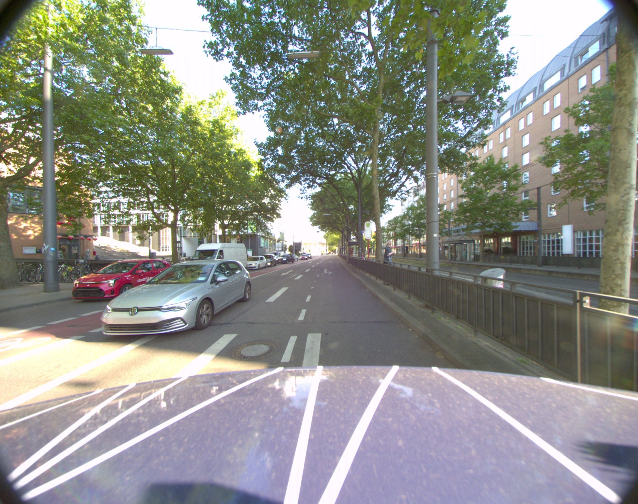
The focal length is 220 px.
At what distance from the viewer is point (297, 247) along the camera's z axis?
69768 millimetres

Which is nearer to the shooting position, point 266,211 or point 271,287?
point 271,287

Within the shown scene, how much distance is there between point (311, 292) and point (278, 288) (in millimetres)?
2107

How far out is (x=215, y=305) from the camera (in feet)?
17.3

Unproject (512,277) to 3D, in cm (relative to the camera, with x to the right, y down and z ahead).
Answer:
(1195, 145, 1394)

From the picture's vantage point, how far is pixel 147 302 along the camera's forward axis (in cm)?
429

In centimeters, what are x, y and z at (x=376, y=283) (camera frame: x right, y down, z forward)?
(262, 133, 1039)

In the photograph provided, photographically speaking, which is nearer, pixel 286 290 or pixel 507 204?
pixel 286 290

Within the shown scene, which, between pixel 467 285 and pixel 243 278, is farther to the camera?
pixel 243 278

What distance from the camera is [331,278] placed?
13975mm

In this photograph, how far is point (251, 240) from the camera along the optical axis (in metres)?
59.3

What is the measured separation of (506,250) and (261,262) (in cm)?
3734

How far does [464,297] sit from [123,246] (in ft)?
232

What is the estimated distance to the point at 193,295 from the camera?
186 inches

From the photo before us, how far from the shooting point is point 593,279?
11407 millimetres

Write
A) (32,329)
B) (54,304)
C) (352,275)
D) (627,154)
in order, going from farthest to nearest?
(352,275) → (54,304) → (32,329) → (627,154)

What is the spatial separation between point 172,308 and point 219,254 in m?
12.6

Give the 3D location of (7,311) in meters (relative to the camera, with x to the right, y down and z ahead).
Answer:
(-9.79, 1.77, 7.01)

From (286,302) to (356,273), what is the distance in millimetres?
8626

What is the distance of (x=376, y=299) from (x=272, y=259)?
23.0 m

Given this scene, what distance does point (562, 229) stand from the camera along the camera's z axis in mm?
27930

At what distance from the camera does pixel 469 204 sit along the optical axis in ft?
84.1

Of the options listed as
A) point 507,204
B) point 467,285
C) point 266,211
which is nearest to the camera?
point 467,285
